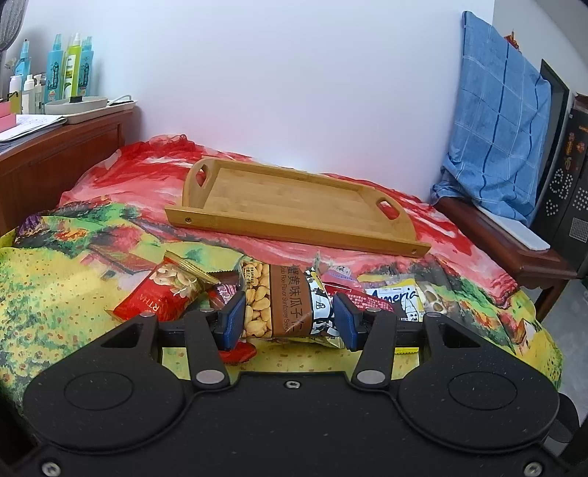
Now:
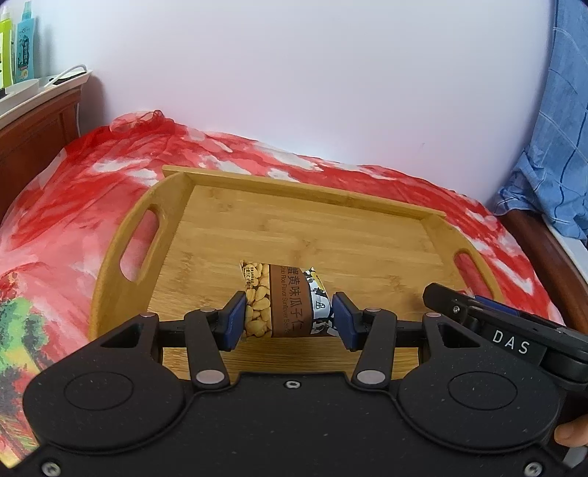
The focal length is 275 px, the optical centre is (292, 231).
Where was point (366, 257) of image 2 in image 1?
[318, 197]
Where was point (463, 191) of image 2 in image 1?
[403, 190]
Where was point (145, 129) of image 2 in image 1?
[173, 146]
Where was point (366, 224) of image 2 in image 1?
[320, 188]
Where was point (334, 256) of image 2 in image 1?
[300, 195]
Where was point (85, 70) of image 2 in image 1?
[131, 99]
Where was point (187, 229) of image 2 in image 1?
[221, 181]
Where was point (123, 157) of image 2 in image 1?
[166, 157]
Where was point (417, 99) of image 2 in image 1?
[358, 125]
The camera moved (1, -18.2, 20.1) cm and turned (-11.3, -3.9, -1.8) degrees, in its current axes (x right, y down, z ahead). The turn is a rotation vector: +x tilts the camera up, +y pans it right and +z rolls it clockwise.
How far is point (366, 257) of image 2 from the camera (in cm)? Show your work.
In image 1: (318, 197)
Lens distortion: small
Without the rotation = (318, 197) rotated by (11.3, 3.9, 1.8) degrees = (341, 140)
Disparity in y = 140 − 257 = -117 px
Pixels from centre = 140 − 231 = -91 px
Depth = (focal length × move down − pixels from centre × move ahead) / disparity = (275 × (-18.2) − (-91) × 20.1) / (-117) = (-5005 − (-1829.1)) / (-117) = -3175.9 / (-117) = 27.1 cm
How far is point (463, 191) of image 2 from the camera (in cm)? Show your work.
In image 1: (403, 190)
Lens distortion: too large to triangulate
Depth ≈ 56.2 cm
